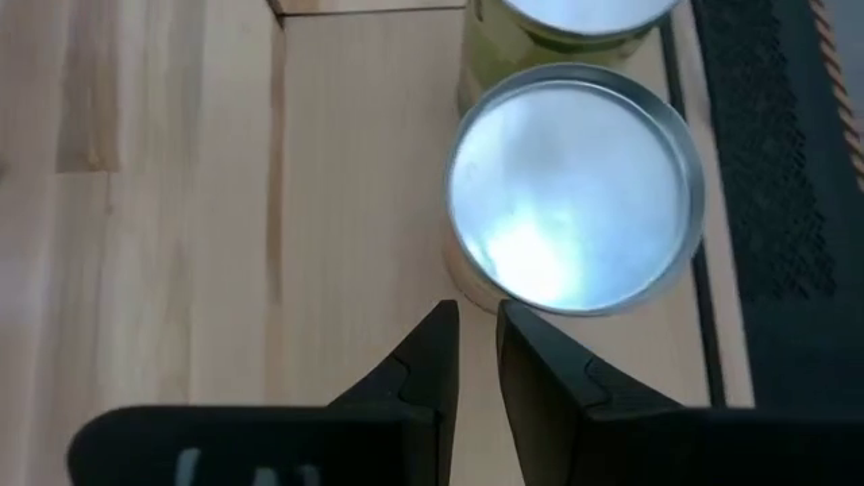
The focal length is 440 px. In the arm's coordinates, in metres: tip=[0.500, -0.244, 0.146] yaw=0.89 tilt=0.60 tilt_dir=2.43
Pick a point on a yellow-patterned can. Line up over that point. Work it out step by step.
Yellow-patterned can: at (527, 34)
Going straight down, the gripper lands at: (451, 339)
Offset right in the image ≈ 0.016 m
Offset up in the image ≈ 0.085 m
Image right, in the arm's axes = (cos(yaw), sin(yaw)) = (cos(0.89), sin(0.89)) = (0.629, 0.777)
Image up, in the arm's axes = (-sin(yaw), cos(yaw)) = (-0.777, 0.629)
Move = offset right * image right + offset up * image up = 0.016 * (0.629, 0.777) + 0.085 * (-0.777, 0.629) = (-0.056, 0.066) m
Goal = tip + move = (0.500, -0.244) + (-0.056, 0.066) = (0.444, -0.178) m
Length of the move = sqrt((-0.056)^2 + 0.066^2) = 0.087 m
Lined up to begin with (within 0.02 m)? 0.087 >= 0.02, so no
